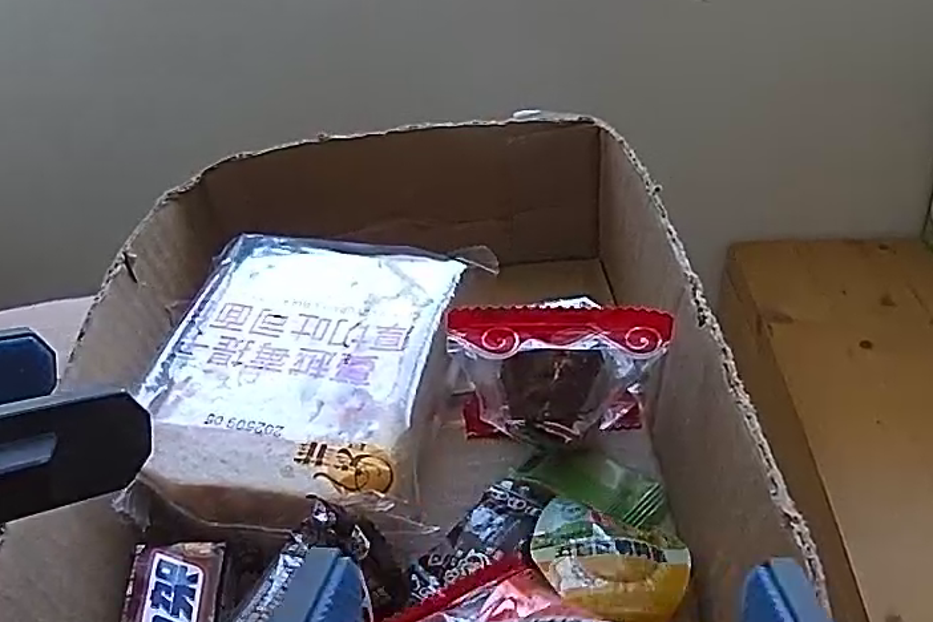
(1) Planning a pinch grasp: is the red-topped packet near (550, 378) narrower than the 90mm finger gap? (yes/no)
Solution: yes
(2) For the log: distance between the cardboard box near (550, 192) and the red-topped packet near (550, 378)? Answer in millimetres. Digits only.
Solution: 124
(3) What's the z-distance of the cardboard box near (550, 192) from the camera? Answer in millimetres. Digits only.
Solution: 313
